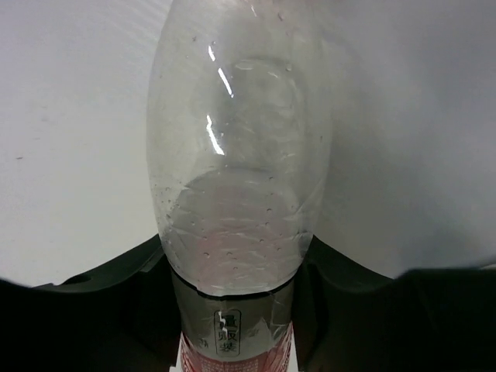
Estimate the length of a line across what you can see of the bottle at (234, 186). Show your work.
Real size ≈ 8.9 cm
Edges: (150, 186), (323, 186)
Size in the image = 323 - 150 = 173 px
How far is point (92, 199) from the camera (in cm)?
17.6
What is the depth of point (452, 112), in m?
0.113
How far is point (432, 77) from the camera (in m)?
0.108
